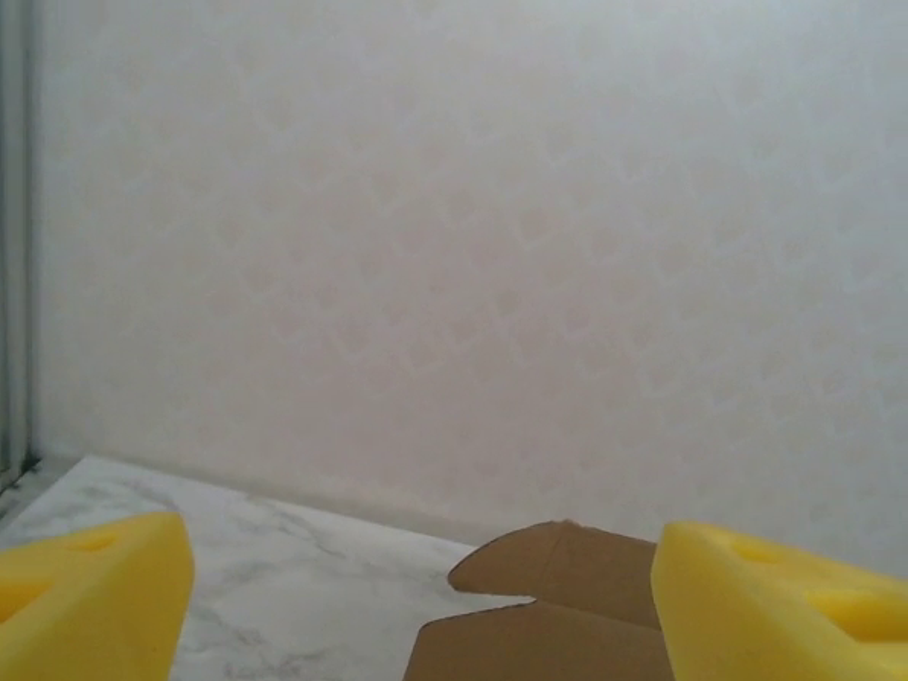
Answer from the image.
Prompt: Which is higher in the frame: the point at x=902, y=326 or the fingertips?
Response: The point at x=902, y=326

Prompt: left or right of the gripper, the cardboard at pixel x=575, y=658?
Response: Right

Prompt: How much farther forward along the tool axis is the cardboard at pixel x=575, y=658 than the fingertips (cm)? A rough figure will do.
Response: About 10cm

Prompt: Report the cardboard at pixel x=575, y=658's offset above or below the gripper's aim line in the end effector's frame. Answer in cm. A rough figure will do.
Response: 17cm down

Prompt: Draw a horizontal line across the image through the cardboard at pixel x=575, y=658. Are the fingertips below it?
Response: No

